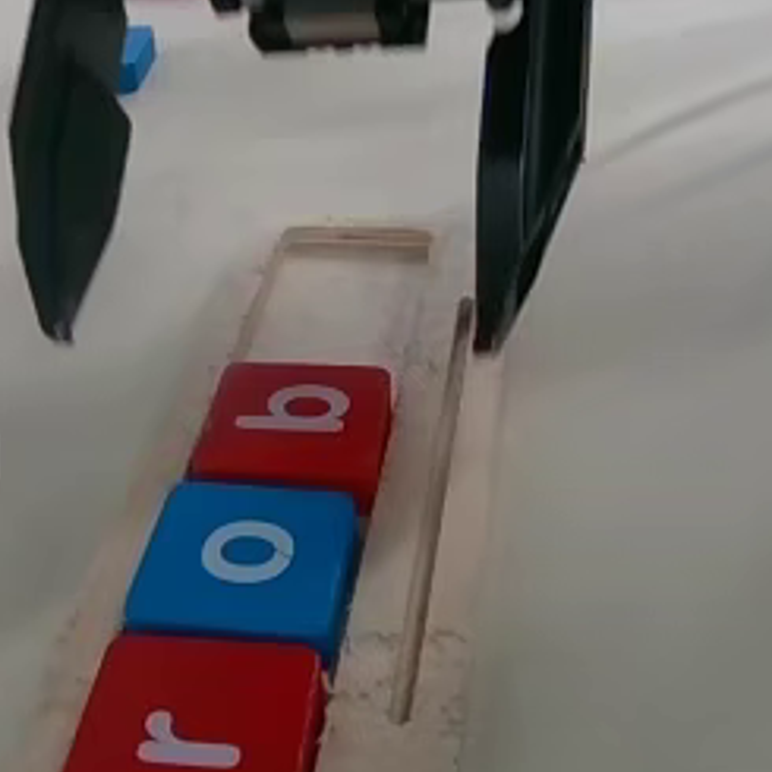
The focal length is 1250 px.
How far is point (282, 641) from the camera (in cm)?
16.7
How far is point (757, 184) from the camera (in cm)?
29.2
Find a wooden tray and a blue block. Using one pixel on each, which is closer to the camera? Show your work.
Wooden tray: pixel (345, 294), depth: about 24.0 cm
Blue block: pixel (247, 562), depth: about 17.8 cm
Compare the depths: 17.8 < 24.0
Closer: blue block
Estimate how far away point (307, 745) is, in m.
0.153
